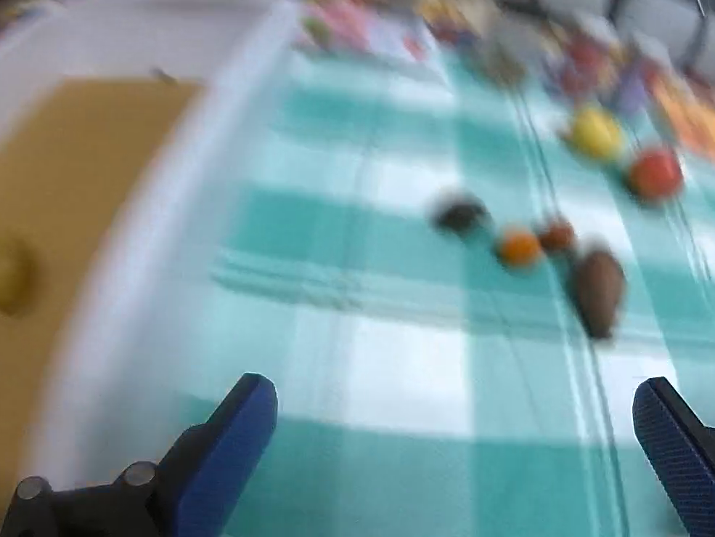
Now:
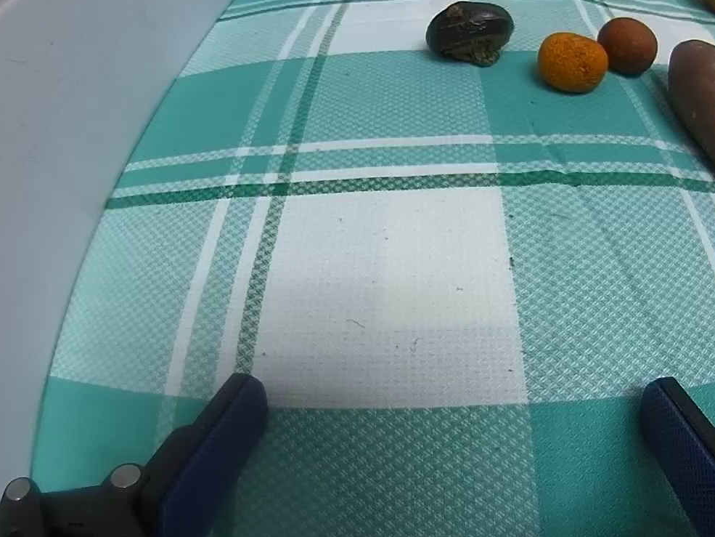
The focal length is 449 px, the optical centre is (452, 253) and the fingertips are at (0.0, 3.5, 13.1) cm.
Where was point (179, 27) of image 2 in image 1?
[257, 140]
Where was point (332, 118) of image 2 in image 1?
[366, 256]
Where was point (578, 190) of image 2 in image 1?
[505, 328]
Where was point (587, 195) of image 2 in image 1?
[510, 332]
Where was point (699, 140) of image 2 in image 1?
[582, 306]
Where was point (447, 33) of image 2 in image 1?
[441, 215]
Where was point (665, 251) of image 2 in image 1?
[547, 370]
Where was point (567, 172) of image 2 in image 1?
[500, 316]
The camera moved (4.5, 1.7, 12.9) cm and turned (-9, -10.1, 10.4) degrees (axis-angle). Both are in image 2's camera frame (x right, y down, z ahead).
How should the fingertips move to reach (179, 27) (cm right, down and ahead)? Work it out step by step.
Same point in image 1: (257, 140)
Lens distortion: too large to triangulate
Estimated depth ≈ 20.4 cm
Right of the camera ≈ -16.1 cm
Down from the camera ≈ -13.3 cm
Offset = (right, down, depth) − fingertips = (-16.1, -13.3, 20.4) − (0.0, 3.5, 13.1) = (-16.1, -16.8, 7.3) cm
Would closing now pinch that exact spot? no
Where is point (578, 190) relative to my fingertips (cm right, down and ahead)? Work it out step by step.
Same point in image 1: (505, 328)
Lens distortion: too large to triangulate
Estimated depth ≈ 15.4 cm
Right of the camera ≈ 4.5 cm
Down from the camera ≈ -2.2 cm
Offset = (right, down, depth) − fingertips = (4.5, -2.2, 15.4) − (0.0, 3.5, 13.1) = (4.5, -5.7, 2.3) cm
Would closing now pinch that exact spot? no
